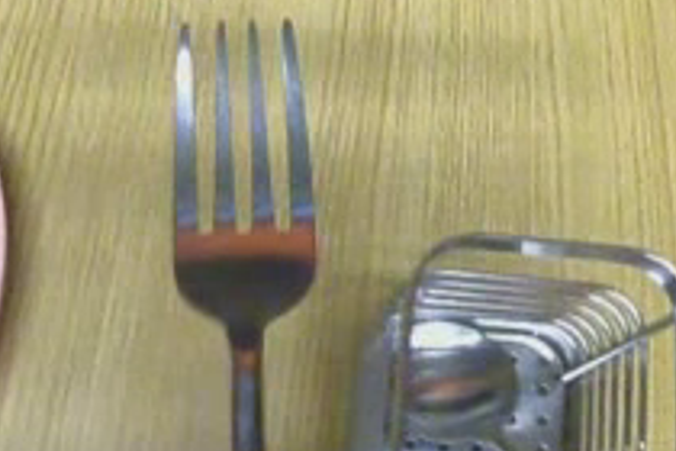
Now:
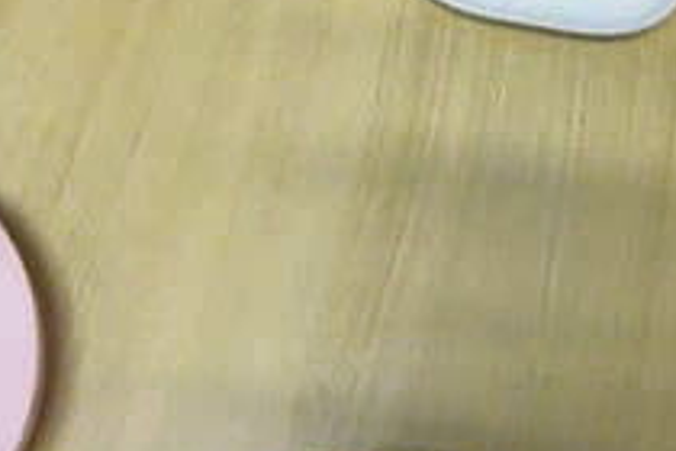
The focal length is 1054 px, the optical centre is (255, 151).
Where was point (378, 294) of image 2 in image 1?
[381, 114]
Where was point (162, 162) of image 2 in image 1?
out of view
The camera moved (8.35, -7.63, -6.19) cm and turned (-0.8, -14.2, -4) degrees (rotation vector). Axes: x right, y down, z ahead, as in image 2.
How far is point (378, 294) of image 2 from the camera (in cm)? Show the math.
Same point in image 1: (381, 114)
Lens distortion: too large to triangulate
Depth by eye ≈ 39.8 cm
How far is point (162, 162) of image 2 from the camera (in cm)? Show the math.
Same point in image 1: out of view, so can't triangulate
Depth by eye ≈ 43.8 cm
